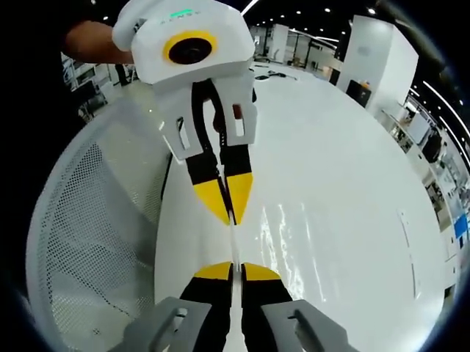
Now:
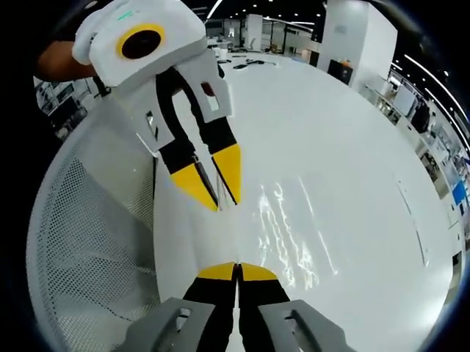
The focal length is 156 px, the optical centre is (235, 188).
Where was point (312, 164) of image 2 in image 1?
[319, 189]
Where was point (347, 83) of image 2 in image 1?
[364, 105]
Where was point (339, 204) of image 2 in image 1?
[339, 231]
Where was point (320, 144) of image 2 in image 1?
[330, 168]
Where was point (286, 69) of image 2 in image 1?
[307, 85]
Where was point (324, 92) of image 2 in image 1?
[341, 114]
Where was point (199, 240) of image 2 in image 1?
[199, 250]
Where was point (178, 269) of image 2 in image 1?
[175, 273]
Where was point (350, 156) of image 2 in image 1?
[357, 184]
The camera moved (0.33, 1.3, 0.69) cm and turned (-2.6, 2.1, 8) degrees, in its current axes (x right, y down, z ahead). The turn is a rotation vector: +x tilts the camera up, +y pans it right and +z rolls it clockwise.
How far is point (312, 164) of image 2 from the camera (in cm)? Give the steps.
Same point in image 1: (319, 189)
Lens distortion: too large to triangulate
Depth by eye ≈ 27.5 cm
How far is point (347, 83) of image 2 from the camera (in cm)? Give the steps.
Same point in image 1: (364, 105)
Lens distortion: too large to triangulate
Depth by eye ≈ 150.4 cm
